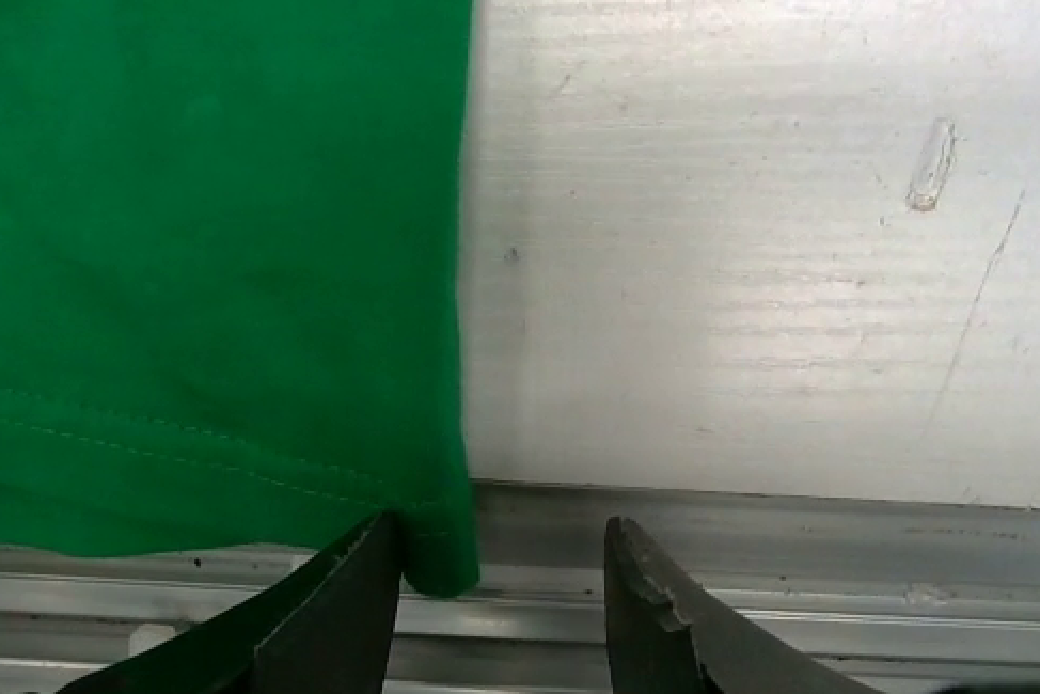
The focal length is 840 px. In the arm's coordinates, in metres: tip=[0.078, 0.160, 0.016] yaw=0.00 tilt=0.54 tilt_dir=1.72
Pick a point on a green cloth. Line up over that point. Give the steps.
Green cloth: pixel (159, 148)
Where the gripper would land: (508, 516)
Offset right in the picture ≈ -0.053 m
Offset up in the picture ≈ 0.066 m
Picture right, in the arm's axes = (cos(yaw), sin(yaw)) = (cos(0.00), sin(0.00)) = (1.000, 0.000)
Picture up, in the arm's axes = (-sin(yaw), cos(yaw)) = (0.000, 1.000)
Move = offset right × picture right + offset up × picture up = -0.053 × (1.000, 0.000) + 0.066 × (0.000, 1.000) = (-0.053, 0.066) m
New position = tip + move = (0.078, 0.160) + (-0.053, 0.066) = (0.025, 0.226) m
Length of the move = √((-0.053)² + 0.066²) = 0.085 m
Lined up before moving (within 0.02 m)? 0.085 ≥ 0.02, so no
